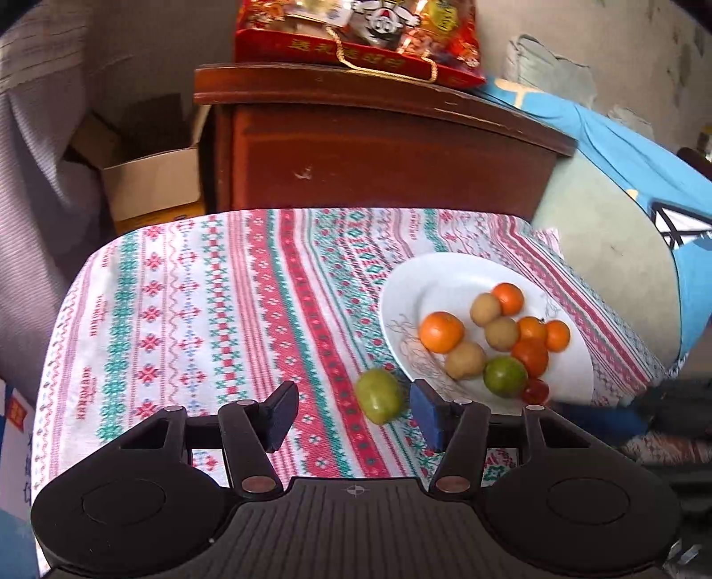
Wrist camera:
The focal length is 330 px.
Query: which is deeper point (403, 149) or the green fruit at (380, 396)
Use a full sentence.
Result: Of the pair point (403, 149) and the green fruit at (380, 396), the one farther out is point (403, 149).
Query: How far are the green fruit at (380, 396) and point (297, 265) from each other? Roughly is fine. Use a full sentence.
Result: The Euclidean distance from the green fruit at (380, 396) to point (297, 265) measures 15 cm.
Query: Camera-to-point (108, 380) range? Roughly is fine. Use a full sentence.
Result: The estimated depth of point (108, 380) from the camera is 17 cm.
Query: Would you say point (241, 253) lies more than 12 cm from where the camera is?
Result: Yes.
